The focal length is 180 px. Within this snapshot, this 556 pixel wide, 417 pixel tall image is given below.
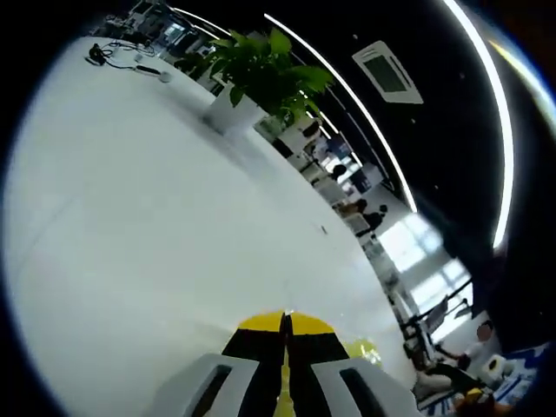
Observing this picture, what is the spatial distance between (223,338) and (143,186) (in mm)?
168

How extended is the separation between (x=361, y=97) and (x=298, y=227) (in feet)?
13.660

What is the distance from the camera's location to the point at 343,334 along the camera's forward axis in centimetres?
28.1

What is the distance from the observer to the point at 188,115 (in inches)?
13.16

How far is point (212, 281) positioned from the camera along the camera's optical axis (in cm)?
15.8

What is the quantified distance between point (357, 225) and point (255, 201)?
300.6 centimetres

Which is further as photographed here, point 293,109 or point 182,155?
point 293,109

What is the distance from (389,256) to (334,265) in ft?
16.545

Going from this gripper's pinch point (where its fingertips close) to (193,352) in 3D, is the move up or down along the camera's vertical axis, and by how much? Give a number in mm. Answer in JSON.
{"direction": "down", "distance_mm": 42}

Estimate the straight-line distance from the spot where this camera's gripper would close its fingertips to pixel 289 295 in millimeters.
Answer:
126

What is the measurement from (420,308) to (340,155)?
3986 mm

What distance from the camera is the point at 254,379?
4.6 centimetres

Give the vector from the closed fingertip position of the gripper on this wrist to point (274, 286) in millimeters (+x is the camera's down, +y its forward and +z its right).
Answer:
(28, 106, -13)

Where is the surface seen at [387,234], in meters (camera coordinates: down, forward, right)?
(0.269, 5.063, 3.067)

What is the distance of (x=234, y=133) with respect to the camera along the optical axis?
1.499 feet

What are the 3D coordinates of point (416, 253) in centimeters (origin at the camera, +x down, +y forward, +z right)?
(74.5, 412.8, 357.3)

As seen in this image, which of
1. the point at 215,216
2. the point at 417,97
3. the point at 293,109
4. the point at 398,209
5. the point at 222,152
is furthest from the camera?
the point at 398,209

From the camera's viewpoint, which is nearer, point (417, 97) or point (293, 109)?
point (293, 109)

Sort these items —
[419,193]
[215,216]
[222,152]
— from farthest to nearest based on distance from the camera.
[419,193]
[222,152]
[215,216]

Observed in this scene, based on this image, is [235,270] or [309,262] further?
[309,262]

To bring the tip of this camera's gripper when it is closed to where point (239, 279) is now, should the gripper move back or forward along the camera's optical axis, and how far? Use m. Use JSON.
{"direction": "forward", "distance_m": 0.065}

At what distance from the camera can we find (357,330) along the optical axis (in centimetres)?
33.7

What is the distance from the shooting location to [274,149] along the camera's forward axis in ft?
2.961

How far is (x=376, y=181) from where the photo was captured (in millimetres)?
5996

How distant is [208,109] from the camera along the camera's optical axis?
16.24 inches

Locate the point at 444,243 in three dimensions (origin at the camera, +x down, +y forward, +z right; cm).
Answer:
(47.6, 363.9, 429.6)

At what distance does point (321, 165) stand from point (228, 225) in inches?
136.75
